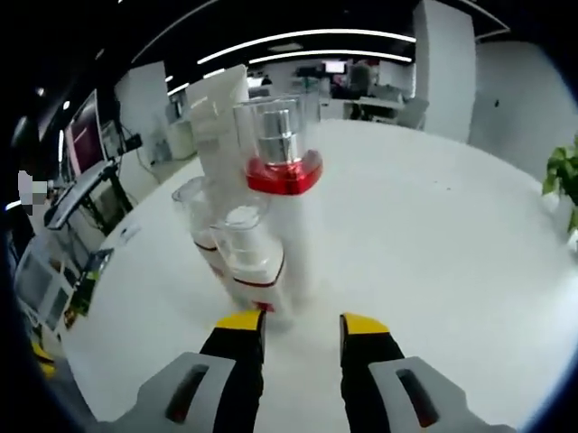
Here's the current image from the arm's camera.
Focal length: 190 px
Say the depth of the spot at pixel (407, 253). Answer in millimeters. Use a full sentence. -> From where the picture was taken, the spot at pixel (407, 253) is about 206 millimeters away.
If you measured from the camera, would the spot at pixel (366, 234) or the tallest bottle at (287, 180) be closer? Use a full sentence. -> Of the two, the spot at pixel (366, 234) and the tallest bottle at (287, 180), the one nearest the camera is the tallest bottle at (287, 180).
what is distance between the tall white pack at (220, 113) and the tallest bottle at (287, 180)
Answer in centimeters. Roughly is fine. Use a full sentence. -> A straight line from the tall white pack at (220, 113) to the tallest bottle at (287, 180) would be 6 centimeters long.
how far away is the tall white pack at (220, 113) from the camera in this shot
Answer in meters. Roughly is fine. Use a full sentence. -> In camera coordinates, the tall white pack at (220, 113) has a depth of 0.09 meters.
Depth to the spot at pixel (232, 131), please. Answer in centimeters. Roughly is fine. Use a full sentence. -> From where the picture was taken, the spot at pixel (232, 131) is about 9 centimeters away.
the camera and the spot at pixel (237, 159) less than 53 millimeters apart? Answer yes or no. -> No.
